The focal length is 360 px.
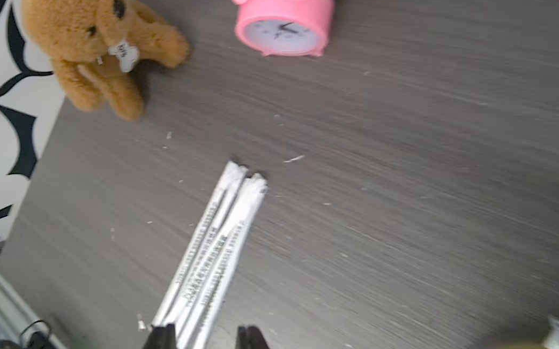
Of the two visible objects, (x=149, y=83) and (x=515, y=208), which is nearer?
(x=515, y=208)

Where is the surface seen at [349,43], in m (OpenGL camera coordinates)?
(0.079, 0.147, -0.439)

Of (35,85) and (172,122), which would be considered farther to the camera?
(35,85)

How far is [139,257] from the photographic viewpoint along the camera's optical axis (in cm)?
49.5

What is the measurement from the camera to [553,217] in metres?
0.372

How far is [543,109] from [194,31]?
0.413 metres

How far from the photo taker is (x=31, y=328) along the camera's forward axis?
53.4cm

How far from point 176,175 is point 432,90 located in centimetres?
32.6

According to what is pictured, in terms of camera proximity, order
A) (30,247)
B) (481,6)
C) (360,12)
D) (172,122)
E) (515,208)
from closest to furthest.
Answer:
(515,208), (481,6), (360,12), (172,122), (30,247)

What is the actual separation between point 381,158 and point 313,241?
0.113 metres

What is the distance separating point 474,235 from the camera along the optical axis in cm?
38.6

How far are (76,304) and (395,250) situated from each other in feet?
1.476

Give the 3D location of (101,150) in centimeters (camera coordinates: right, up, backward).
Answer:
(-28.9, 3.6, -53.9)

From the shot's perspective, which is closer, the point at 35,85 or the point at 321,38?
the point at 321,38

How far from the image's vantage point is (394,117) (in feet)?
1.369

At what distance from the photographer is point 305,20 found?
35.8 cm

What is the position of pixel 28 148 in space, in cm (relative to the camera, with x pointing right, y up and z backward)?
(-47.6, 4.5, -60.6)

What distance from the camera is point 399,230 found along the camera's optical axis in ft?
1.328

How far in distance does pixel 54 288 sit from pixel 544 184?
63.1 centimetres

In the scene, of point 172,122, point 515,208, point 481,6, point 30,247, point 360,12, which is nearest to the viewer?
point 515,208

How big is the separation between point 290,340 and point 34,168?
0.559 meters

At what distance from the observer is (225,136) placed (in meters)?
0.475

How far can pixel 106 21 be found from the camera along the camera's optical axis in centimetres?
35.5
